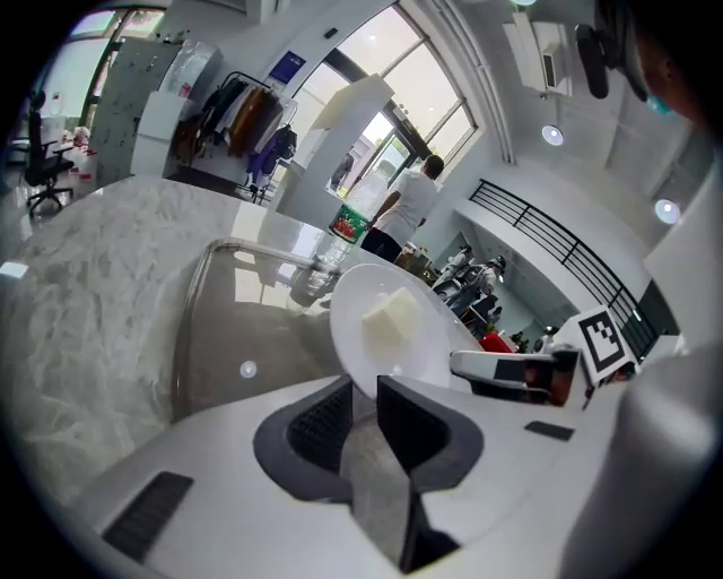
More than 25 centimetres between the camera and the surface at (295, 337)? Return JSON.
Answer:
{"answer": false}
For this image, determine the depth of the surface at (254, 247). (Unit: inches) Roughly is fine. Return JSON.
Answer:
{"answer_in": 9}
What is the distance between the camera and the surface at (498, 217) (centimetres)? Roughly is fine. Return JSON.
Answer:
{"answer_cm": 348}
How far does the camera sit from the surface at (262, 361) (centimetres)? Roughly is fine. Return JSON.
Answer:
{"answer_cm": 13}
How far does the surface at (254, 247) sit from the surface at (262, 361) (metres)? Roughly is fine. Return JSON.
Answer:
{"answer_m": 0.18}
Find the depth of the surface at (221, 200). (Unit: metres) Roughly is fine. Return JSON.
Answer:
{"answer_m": 0.27}
